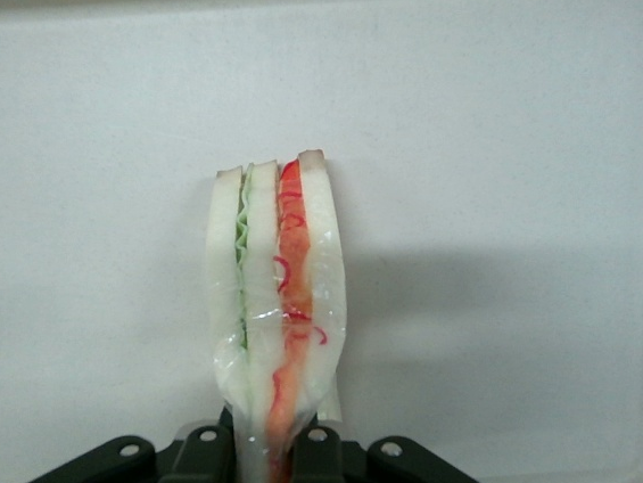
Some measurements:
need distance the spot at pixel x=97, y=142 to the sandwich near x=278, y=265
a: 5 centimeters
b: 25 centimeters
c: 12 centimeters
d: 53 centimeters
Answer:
c
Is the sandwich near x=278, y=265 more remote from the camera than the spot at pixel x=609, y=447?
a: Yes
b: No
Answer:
b
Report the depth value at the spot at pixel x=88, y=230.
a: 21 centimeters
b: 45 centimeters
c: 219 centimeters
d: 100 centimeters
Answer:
a
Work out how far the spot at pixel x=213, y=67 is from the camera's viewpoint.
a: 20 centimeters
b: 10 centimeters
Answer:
a
